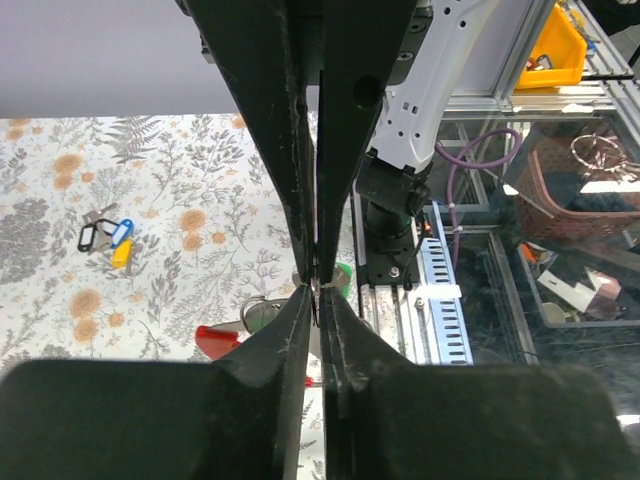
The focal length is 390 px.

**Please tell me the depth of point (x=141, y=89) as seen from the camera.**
Depth: 28.7 inches.

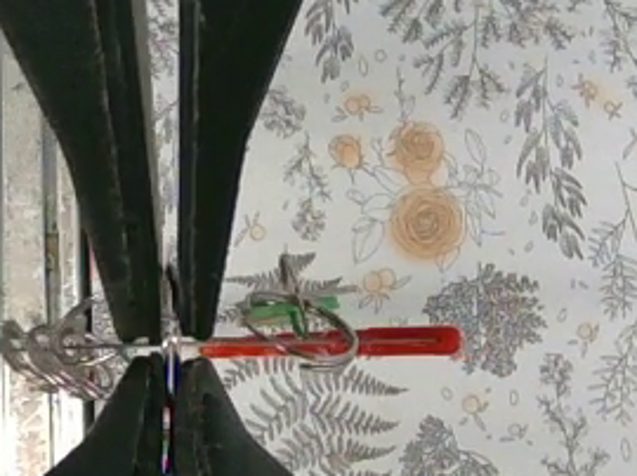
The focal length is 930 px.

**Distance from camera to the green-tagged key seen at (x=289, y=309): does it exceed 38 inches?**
Nope

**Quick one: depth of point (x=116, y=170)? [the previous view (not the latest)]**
About 25.5 inches from the camera.

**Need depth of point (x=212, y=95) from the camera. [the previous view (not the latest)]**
Somewhere near 29.4 inches.

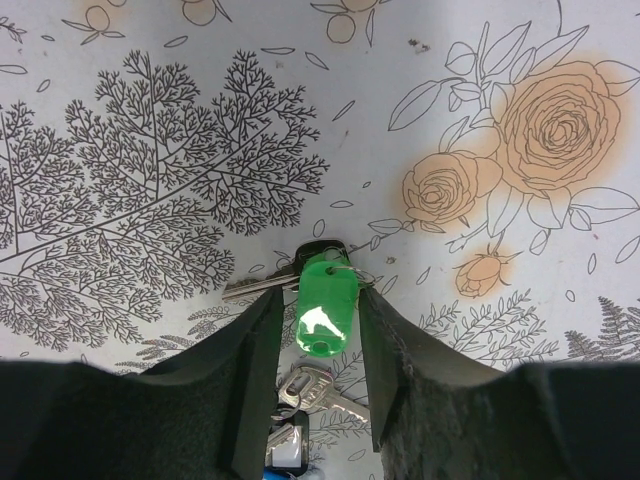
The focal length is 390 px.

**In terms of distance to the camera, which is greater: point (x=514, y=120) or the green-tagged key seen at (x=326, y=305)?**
the green-tagged key seen at (x=326, y=305)

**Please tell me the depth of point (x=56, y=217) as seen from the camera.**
About 5.6 inches from the camera.

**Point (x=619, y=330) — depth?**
6.4 inches from the camera.

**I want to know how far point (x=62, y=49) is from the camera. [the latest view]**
The depth is 4.6 inches.

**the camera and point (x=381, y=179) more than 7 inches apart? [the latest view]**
Nope

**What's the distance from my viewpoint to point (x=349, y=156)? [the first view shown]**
Estimated at 4.3 inches.

